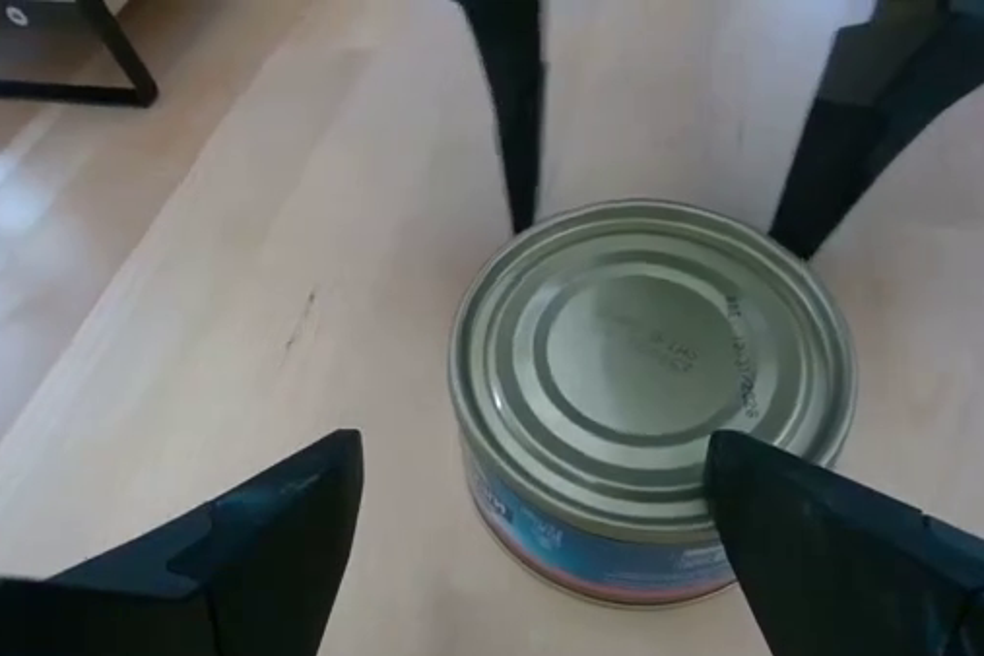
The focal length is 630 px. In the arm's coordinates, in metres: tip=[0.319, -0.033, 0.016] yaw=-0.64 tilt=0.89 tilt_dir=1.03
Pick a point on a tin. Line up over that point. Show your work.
Tin: at (655, 389)
Where the gripper would land: (523, 468)
Gap right in the picture ≈ 0.025 m
Gap up in the picture ≈ 0.014 m
Picture right, in the arm's axes = (cos(yaw), sin(yaw)) = (cos(-0.64), sin(-0.64)) = (0.802, -0.597)
Picture up, in the arm's axes = (-sin(yaw), cos(yaw)) = (0.597, 0.802)
Move = gap right × picture right + gap up × picture up = 0.025 × (0.802, -0.597) + 0.014 × (0.597, 0.802) = (0.028, -0.004) m
Target = tip + move = (0.319, -0.033) + (0.028, -0.004) = (0.347, -0.037) m
Distance to move = √(0.028² + (-0.004)²) = 0.028 m
Lined up before the move (within 0.02 m)? 0.028 ≥ 0.02, so no
